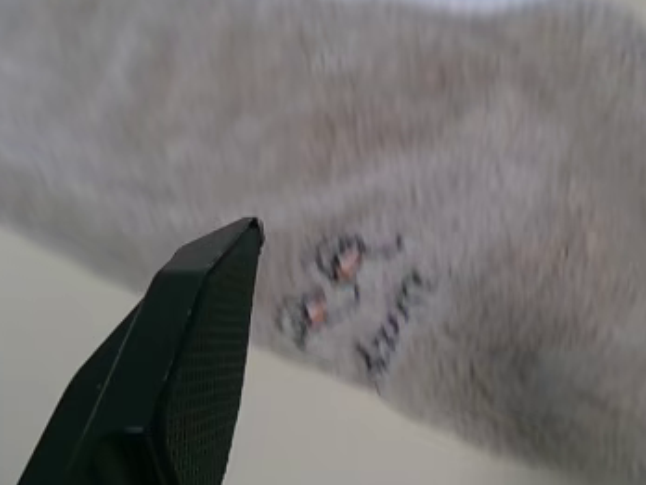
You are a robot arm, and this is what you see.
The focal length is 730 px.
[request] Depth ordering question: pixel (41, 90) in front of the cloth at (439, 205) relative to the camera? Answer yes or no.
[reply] No
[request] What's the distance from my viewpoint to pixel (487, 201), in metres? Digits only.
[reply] 0.213
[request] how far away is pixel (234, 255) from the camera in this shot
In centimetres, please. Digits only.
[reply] 11.7
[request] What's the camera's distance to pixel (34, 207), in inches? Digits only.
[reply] 12.1
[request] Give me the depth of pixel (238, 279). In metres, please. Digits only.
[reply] 0.119
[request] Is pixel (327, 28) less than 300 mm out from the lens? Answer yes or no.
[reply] Yes
